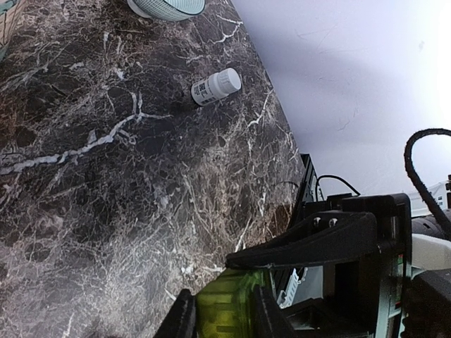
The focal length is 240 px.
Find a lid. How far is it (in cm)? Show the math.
Position in the image: (229, 80)
Opposite edges: (224, 70), (233, 92)
Apparent size = √((233 - 224)² + (92 - 70)²) = 24 px
Actual size ≈ 2.8 cm
Distance = focal length · actual size / apparent size = 240 · 2.8 / 24 = 28.0 cm
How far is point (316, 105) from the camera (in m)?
0.592
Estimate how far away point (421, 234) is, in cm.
11.0
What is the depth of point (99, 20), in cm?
19.6
